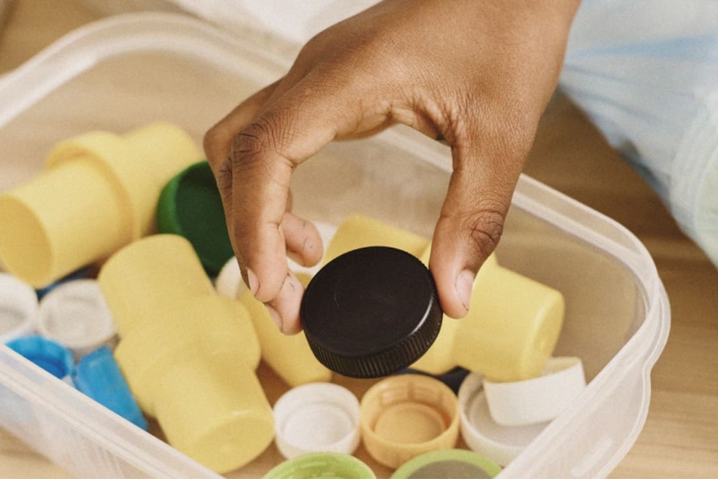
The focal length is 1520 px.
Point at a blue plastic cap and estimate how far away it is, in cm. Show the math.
Pixel: (106, 385)
Opposite edges: (83, 357), (145, 430)
Apparent span = sqrt((145 - 83)^2 + (430 - 357)^2) = 96 px
Physical span: about 3.0 cm
Distance from the camera = focal length * physical span / apparent span = 1520 * 3.0 / 96 = 47.5 cm
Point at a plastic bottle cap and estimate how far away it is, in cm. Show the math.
Pixel: (371, 312)
Opposite edges: (307, 339), (434, 285)
Apparent span = sqrt((434 - 307)^2 + (339 - 285)^2) = 138 px
Physical span: about 3.8 cm
Distance from the camera = focal length * physical span / apparent span = 1520 * 3.8 / 138 = 41.9 cm
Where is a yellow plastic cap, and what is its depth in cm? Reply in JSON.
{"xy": [85, 202], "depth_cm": 51.3}
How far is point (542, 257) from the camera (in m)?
0.497
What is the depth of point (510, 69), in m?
0.451
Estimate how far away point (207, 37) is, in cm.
55.9
